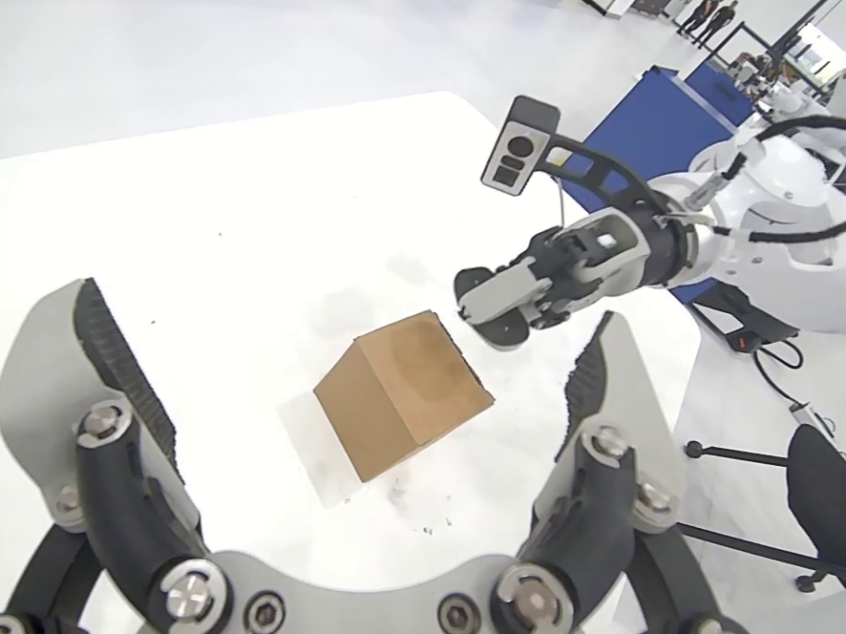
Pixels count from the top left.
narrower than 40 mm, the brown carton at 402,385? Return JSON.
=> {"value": false}
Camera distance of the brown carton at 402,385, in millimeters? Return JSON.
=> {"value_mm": 302}
